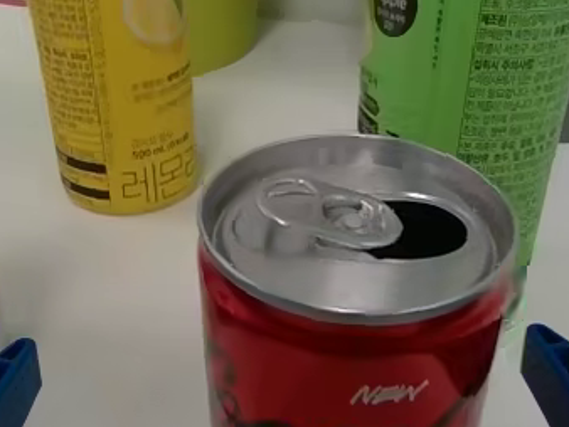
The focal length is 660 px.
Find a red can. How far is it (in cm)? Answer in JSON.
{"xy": [352, 328], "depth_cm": 9.0}
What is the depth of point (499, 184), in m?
0.192
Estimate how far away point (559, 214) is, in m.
0.297
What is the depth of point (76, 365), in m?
0.217
